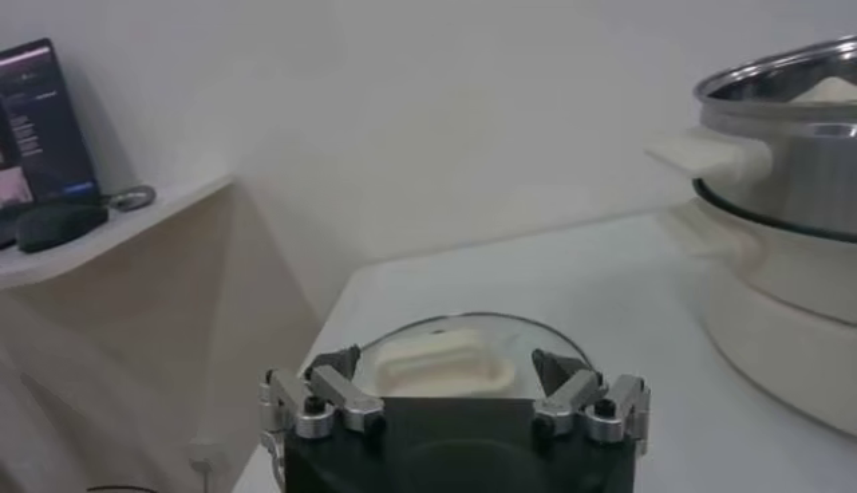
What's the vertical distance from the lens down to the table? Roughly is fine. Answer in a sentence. The camera is at 12 inches.
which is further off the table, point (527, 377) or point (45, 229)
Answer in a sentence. It's point (45, 229).
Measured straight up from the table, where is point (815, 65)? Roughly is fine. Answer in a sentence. Its height is 8 inches.
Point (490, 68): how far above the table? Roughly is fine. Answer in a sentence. Its height is 10 inches.
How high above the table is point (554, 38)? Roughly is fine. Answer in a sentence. Its height is 10 inches.
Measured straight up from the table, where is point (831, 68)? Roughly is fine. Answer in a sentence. Its height is 8 inches.
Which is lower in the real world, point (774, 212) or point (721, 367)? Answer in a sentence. It's point (721, 367).
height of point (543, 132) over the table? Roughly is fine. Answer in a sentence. Its height is 6 inches.
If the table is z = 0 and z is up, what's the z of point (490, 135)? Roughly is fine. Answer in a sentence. Its height is 6 inches.
